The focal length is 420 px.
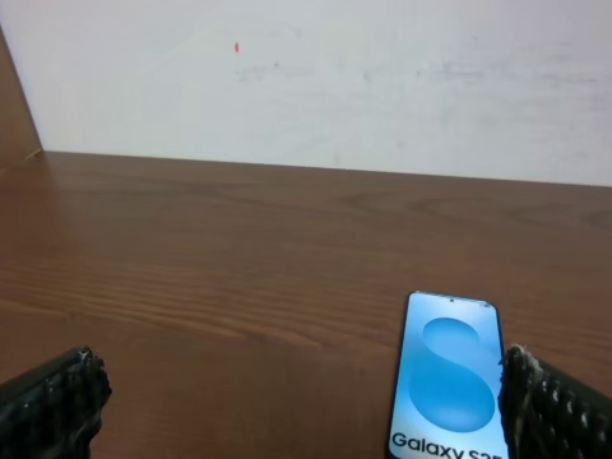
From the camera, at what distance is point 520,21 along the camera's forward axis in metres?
0.482

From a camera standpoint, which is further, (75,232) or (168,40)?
(168,40)

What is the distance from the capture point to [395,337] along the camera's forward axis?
32.9cm

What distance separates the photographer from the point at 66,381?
0.270ft

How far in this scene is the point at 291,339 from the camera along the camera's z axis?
12.87 inches

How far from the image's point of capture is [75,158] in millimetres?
655

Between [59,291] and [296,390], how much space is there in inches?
9.63

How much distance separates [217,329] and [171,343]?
0.120ft

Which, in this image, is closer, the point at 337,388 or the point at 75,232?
the point at 337,388

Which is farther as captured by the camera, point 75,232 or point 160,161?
point 160,161

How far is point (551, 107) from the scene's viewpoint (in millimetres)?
524

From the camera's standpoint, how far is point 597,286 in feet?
1.248

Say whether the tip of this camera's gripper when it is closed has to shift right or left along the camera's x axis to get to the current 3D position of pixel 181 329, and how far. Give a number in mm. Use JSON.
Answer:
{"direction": "left", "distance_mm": 101}

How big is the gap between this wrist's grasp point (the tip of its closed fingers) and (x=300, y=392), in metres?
0.207

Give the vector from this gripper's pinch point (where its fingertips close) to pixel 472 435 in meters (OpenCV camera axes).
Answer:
(0.101, 0.091, 0.154)

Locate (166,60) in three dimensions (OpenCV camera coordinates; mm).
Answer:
(-194, -234, 574)

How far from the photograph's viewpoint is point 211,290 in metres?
0.380

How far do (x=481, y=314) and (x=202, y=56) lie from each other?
0.475 m

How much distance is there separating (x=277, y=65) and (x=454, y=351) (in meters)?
0.423

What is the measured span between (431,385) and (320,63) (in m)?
0.422

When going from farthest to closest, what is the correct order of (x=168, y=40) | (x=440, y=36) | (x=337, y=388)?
1. (x=168, y=40)
2. (x=440, y=36)
3. (x=337, y=388)

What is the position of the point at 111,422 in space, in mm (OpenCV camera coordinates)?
(-126, 125, 266)

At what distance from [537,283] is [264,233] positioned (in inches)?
10.93

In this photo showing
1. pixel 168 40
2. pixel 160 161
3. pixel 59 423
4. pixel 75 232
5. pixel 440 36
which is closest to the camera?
pixel 59 423

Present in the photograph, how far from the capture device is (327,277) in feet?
1.298

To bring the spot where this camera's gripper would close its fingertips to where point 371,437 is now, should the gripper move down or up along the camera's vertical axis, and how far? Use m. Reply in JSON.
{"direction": "down", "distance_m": 0.096}

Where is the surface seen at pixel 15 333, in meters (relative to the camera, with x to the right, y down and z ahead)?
(-0.235, 0.084, 0.334)
